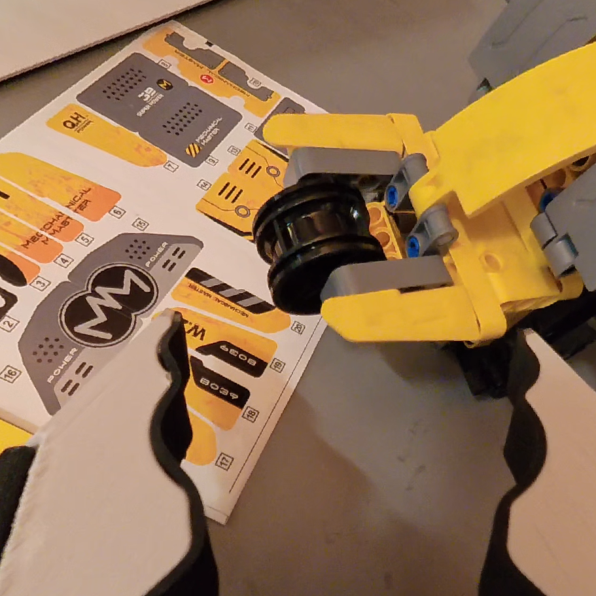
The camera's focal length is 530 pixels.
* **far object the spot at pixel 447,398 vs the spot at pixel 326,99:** The spot at pixel 326,99
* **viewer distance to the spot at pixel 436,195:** 0.129 meters
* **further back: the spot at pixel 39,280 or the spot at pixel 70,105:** The spot at pixel 70,105
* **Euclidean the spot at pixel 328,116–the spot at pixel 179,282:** 0.078 meters
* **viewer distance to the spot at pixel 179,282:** 0.192 meters
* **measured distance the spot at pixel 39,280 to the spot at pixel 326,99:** 0.163 meters
